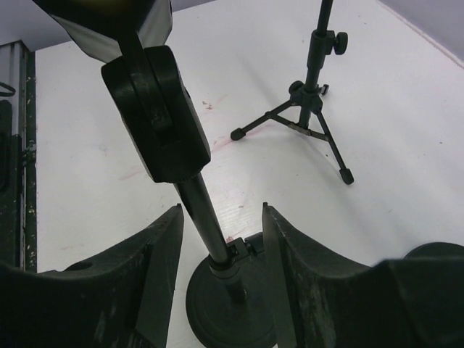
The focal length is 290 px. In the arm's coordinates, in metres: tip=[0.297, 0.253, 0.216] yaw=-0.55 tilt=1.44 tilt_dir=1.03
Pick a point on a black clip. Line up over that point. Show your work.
Black clip: pixel (156, 123)
Where the gripper would land: (236, 284)
Error right in the picture ≈ -0.023 m
Error up in the picture ≈ 0.014 m
Picture right, in the arm's axes = (cos(yaw), sin(yaw)) = (cos(-0.55), sin(-0.55)) = (0.853, -0.523)
Picture up, in the arm's axes = (-sin(yaw), cos(yaw)) = (0.523, 0.853)
Move = error right × picture right + error up × picture up = -0.023 × (0.853, -0.523) + 0.014 × (0.523, 0.853) = (-0.012, 0.024) m
Goal = tip + move = (0.297, 0.253) + (-0.012, 0.024) = (0.285, 0.277) m
Length of the move = √((-0.012)² + 0.024²) = 0.027 m
Lined up before moving (within 0.02 m)? 0.027 ≥ 0.02, so no
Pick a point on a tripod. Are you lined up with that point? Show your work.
Tripod: pixel (315, 69)
Where the gripper would land: (236, 284)
Error right in the picture ≈ 0.093 m
Error up in the picture ≈ 0.207 m
Picture right, in the arm's axes = (cos(yaw), sin(yaw)) = (cos(-0.55), sin(-0.55)) = (0.853, -0.523)
Picture up, in the arm's axes = (-sin(yaw), cos(yaw)) = (0.523, 0.853)
Move = error right × picture right + error up × picture up = 0.093 × (0.853, -0.523) + 0.207 × (0.523, 0.853) = (0.188, 0.128) m
Goal = tip + move = (0.297, 0.253) + (0.188, 0.128) = (0.485, 0.381) m
Length of the move = √(0.188² + 0.128²) = 0.227 m
Lined up (within 0.02 m)? 0.227 ≥ 0.02, so no
